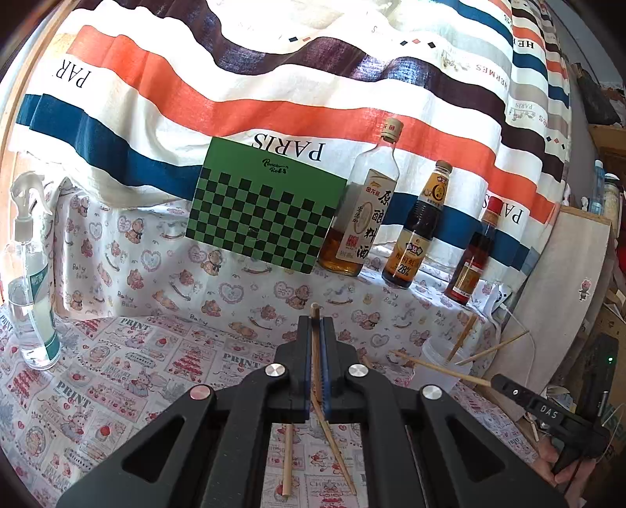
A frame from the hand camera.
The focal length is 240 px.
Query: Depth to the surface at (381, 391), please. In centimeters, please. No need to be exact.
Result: I'd estimate 6 cm.
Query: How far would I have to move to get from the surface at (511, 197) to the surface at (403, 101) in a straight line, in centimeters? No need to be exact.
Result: 32 cm or so.
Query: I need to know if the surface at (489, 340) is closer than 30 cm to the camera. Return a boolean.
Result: False
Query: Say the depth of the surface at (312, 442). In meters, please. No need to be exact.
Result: Estimated at 0.22 m.
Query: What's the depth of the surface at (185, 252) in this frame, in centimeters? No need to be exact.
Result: It's about 30 cm away.
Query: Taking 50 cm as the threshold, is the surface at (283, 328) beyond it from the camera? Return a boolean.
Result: False
